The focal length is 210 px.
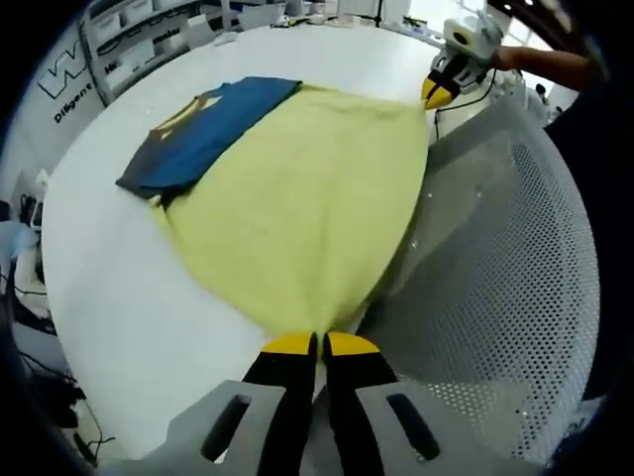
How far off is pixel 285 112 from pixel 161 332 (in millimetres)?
323

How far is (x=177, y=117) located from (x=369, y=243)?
0.397 metres

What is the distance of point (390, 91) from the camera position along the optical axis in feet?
1.128

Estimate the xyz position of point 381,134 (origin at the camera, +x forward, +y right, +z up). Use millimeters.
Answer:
(220, 71, 121)

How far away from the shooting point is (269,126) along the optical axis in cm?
25.5

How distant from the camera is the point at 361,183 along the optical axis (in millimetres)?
186

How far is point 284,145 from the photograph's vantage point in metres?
0.233

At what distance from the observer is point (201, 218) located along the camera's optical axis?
0.609 feet

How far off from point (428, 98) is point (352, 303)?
29.8cm

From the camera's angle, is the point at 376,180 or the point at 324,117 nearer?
the point at 376,180

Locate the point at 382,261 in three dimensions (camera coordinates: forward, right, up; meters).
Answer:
(0.145, 0.044, -0.017)

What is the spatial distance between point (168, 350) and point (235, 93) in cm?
40.5

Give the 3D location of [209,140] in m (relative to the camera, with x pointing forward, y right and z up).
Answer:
(0.234, -0.151, 0.131)

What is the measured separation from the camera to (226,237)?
17.5 centimetres

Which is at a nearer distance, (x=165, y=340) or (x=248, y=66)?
(x=165, y=340)

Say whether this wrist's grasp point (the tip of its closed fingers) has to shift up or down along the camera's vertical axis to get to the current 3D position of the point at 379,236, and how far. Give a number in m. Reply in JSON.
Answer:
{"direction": "up", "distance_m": 0.051}

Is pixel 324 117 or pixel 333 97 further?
pixel 333 97

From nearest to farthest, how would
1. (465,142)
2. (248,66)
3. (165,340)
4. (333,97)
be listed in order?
(165,340)
(465,142)
(333,97)
(248,66)

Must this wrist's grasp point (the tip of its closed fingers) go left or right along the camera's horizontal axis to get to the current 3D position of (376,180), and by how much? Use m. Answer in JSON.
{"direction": "right", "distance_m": 0.054}

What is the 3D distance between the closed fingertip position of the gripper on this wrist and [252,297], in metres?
0.058

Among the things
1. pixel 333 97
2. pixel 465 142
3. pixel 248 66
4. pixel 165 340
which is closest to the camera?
pixel 165 340

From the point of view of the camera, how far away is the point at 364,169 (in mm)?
196

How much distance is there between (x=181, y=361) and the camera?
13.3 centimetres

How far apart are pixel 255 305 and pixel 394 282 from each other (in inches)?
4.88

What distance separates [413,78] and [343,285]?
0.587 metres

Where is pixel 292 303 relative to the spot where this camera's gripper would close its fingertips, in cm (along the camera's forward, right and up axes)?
(1.5, -1.7, 0.5)

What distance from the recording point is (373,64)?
427 millimetres
